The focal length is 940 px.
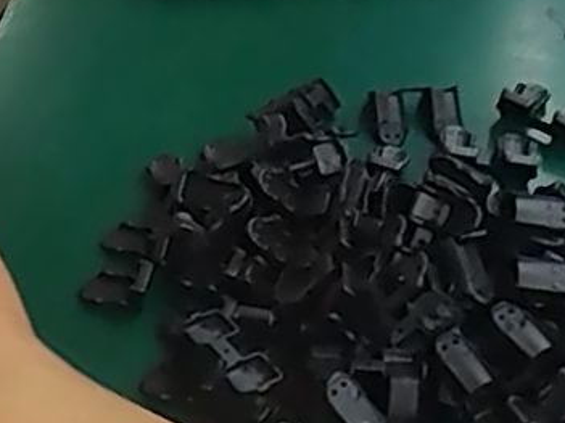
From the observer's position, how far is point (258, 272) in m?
0.321

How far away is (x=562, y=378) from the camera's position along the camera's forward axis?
290 mm

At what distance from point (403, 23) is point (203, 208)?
16.1 cm

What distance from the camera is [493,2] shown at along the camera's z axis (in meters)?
0.452

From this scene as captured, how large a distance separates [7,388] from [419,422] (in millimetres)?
145

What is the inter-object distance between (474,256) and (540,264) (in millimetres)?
21

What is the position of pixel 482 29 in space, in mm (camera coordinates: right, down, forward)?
(93, -85, 441)

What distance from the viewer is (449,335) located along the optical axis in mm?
299

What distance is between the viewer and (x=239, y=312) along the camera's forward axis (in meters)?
0.309

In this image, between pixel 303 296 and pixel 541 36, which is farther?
pixel 541 36

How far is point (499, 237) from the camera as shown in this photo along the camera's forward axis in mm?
316

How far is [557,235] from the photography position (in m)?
0.314

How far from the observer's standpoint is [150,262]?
329 mm

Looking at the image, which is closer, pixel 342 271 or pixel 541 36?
pixel 342 271

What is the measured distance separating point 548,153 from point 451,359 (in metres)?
0.120

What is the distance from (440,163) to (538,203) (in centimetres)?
3.5

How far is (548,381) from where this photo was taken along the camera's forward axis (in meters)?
0.291

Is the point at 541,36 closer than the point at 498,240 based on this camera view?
No

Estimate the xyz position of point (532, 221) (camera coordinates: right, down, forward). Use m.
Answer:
(0.083, 0.003, 0.316)

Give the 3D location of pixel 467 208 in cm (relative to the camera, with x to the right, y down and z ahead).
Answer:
(6.4, -0.1, 32.6)

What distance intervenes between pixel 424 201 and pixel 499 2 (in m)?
0.163
